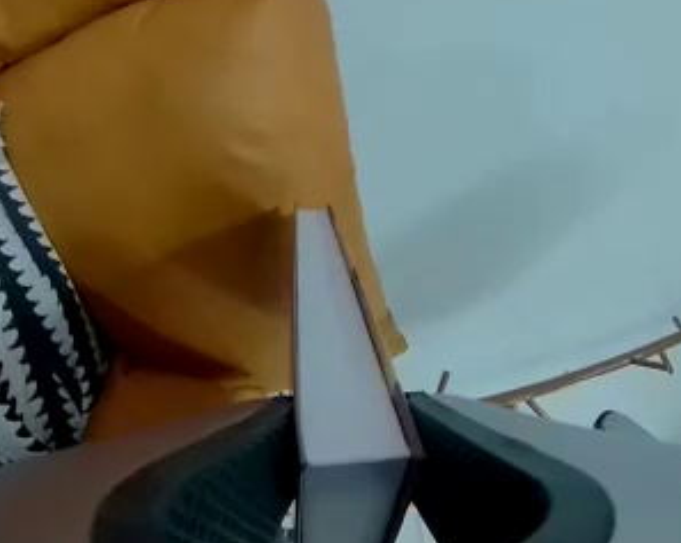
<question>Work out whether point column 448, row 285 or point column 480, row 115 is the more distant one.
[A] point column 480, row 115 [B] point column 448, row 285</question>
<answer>[B] point column 448, row 285</answer>
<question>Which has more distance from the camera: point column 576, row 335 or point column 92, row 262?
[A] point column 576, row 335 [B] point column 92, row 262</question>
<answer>[A] point column 576, row 335</answer>
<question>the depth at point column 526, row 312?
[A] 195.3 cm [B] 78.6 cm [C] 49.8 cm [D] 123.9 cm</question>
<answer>[B] 78.6 cm</answer>
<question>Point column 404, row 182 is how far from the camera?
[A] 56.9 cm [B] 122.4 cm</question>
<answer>[A] 56.9 cm</answer>
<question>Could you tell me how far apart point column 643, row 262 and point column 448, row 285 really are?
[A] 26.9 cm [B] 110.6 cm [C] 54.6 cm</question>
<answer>[C] 54.6 cm</answer>
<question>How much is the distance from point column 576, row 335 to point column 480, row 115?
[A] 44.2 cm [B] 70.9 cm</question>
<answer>[B] 70.9 cm</answer>
